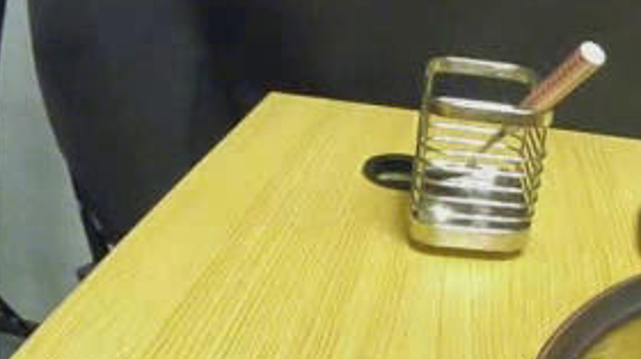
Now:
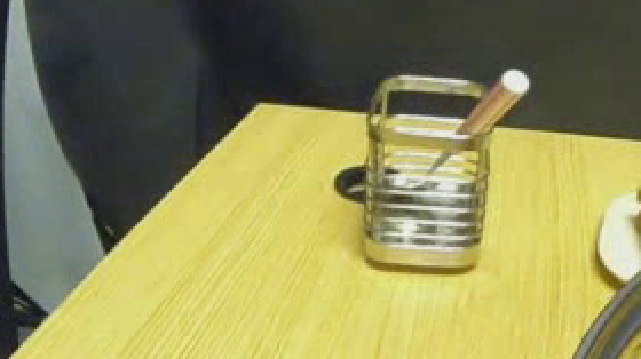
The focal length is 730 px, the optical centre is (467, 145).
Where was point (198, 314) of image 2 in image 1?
[239, 294]
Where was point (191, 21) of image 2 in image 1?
[192, 11]
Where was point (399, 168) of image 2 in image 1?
[444, 148]
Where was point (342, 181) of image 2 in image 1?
[371, 168]
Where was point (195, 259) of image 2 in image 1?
[229, 239]
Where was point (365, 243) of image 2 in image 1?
[409, 225]
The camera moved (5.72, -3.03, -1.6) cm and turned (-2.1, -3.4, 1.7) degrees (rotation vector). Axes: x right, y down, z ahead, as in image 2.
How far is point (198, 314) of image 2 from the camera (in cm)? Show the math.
Match in image 1: (239, 294)
Lens distortion: too large to triangulate
Estimated depth: about 37.4 cm
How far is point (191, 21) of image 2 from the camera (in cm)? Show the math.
Match in image 1: (192, 11)
Lens distortion: too large to triangulate
Estimated depth: about 82.5 cm
